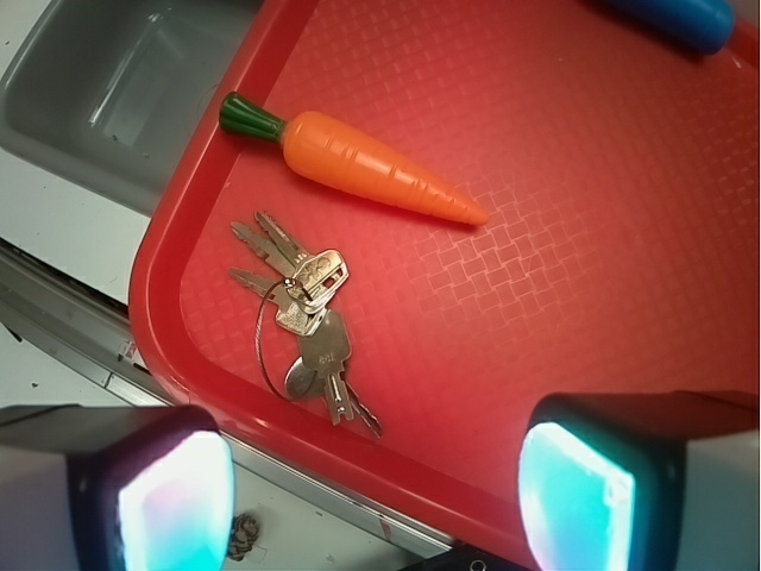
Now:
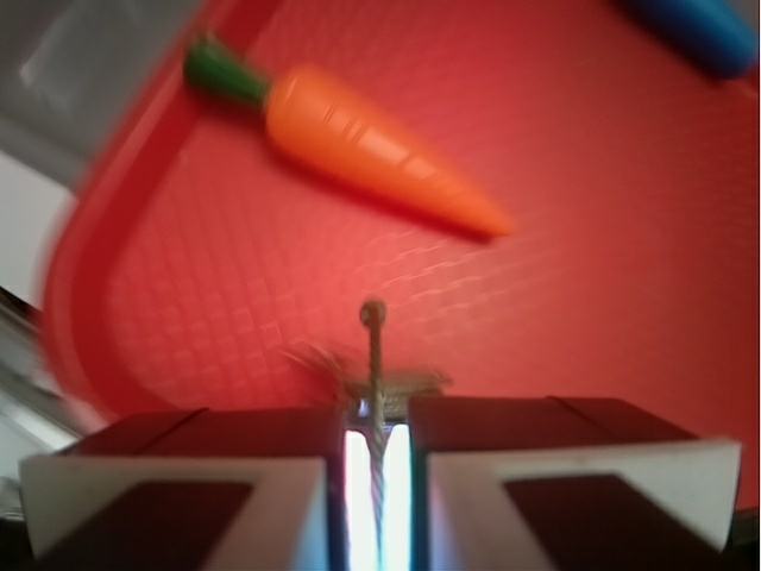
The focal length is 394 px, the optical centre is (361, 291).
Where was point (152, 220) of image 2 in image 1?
[208, 235]
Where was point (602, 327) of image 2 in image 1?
[579, 297]
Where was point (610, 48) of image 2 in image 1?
[585, 43]
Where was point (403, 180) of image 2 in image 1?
[392, 188]
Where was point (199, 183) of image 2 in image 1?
[240, 204]
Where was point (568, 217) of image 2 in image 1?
[545, 203]
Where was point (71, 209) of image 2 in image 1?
[149, 233]
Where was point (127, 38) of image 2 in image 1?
[175, 86]
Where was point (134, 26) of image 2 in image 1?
[180, 76]
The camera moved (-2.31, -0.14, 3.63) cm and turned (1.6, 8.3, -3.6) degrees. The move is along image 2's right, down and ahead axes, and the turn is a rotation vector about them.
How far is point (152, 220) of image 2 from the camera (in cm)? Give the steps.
In image 1: (208, 235)
Lens distortion: small
With the camera's turn undone = (208, 235) rotated by (-1.6, -8.3, 3.6) degrees = (143, 231)
Disparity in y = 231 - 220 = 11 px
Pixels from centre = 231 - 291 = -60 px
Depth = (focal length * move down - pixels from centre * move ahead) / disparity = (394 * (-0.14) - (-60) * 3.63) / 11 = (-55.16 - (-217.8)) / 11 = 162.64 / 11 = 14.8 cm
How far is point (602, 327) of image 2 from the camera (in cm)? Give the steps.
In image 1: (579, 297)
Lens distortion: small
With the camera's turn undone = (579, 297) rotated by (-1.6, -8.3, 3.6) degrees = (509, 318)
Disparity in x = 509 - 602 = -93 px
Pixels from centre = 509 - 361 = 148 px
Depth = (focal length * move right - pixels from centre * move ahead) / disparity = (394 * (-2.31) - 148 * 3.63) / (-93) = (-910.14 - 537.24) / (-93) = -1447.38 / (-93) = 15.6 cm
